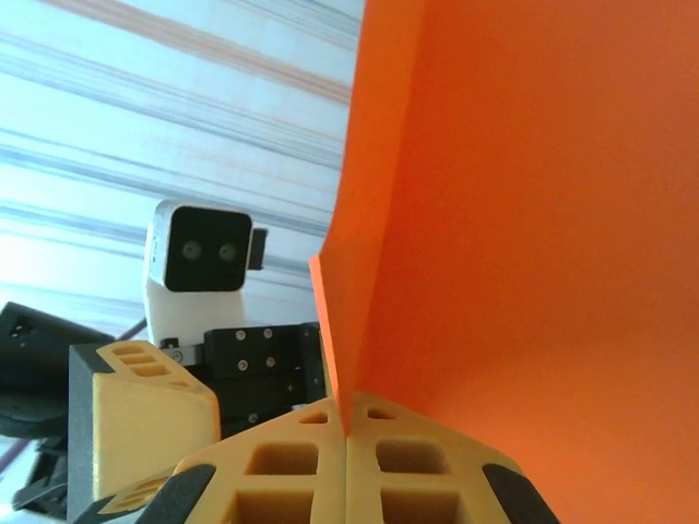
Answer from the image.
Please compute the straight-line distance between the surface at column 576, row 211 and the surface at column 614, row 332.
3.6 centimetres

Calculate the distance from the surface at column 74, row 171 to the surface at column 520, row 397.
Estimated: 65.8 centimetres.

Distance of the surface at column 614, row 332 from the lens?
The surface at column 614, row 332 sits about 12.1 centimetres away.

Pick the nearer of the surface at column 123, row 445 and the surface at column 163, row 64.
The surface at column 123, row 445 is the nearer one.

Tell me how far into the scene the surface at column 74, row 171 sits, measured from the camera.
Maybe 59.3 centimetres.

